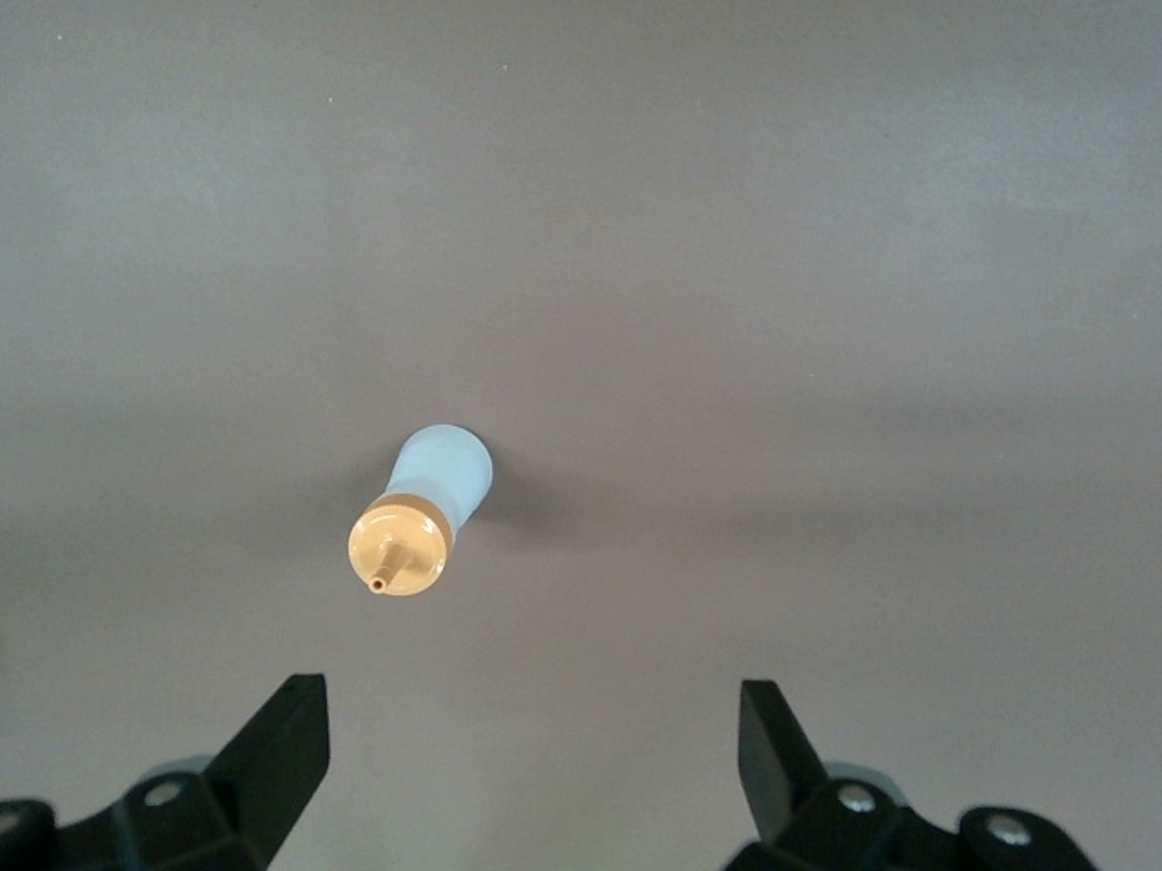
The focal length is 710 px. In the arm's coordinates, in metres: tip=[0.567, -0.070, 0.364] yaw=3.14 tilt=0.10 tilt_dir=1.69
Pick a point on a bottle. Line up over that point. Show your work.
Bottle: at (402, 539)
Spot straight below the gripper: (559, 414)
Error right in the image ≈ -0.083 m
Error up in the image ≈ -0.037 m
Image right, in the arm's axes = (cos(yaw), sin(yaw)) = (cos(3.14), sin(3.14)) = (-1.000, 0.002)
Image up, in the arm's axes = (-sin(yaw), cos(yaw)) = (-0.002, -1.000)
Move = error right × image right + error up × image up = -0.083 × (-1.000, 0.002) + (-0.037) × (-0.002, -1.000) = (0.083, 0.037) m
Target = tip + move = (0.567, -0.070) + (0.083, 0.037) = (0.650, -0.033) m
Distance to move = √(0.083² + 0.037²) = 0.091 m
Already lined up (within 0.02 m)? 0.091 ≥ 0.02, so no
